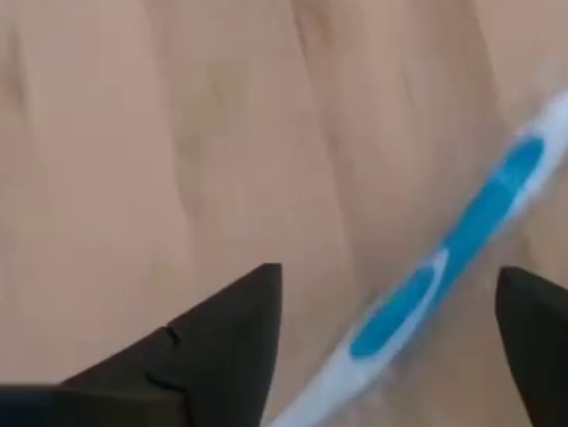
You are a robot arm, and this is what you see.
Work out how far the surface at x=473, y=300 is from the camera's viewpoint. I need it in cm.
13.1 centimetres

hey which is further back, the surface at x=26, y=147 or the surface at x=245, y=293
The surface at x=26, y=147

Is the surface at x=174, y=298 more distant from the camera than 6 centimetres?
Yes

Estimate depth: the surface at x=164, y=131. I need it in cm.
16.2 centimetres

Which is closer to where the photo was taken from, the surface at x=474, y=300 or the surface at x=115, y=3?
The surface at x=474, y=300

